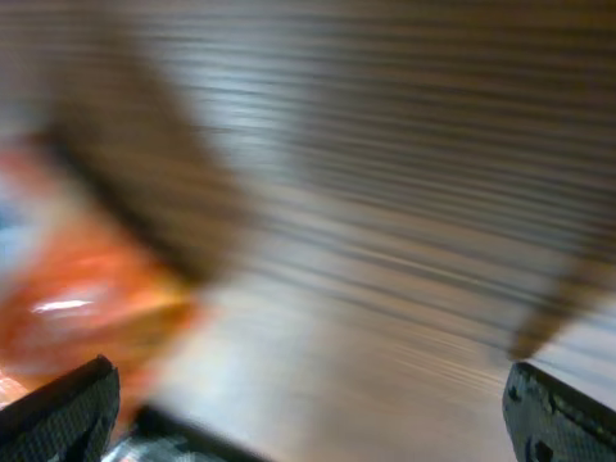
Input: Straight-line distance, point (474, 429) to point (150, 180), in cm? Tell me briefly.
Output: 12.5cm
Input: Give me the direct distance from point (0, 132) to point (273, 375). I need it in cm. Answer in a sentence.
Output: I get 13.2cm.
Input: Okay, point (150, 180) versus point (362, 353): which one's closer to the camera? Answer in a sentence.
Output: That would be point (150, 180).
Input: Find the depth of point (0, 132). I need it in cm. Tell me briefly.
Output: About 12.4cm.
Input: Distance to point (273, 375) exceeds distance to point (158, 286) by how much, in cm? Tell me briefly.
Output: Around 4.1cm, I think.
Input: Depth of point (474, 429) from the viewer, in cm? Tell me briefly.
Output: Somewhere near 13.4cm.
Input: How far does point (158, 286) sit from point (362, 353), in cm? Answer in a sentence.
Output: That's roughly 7.0cm.
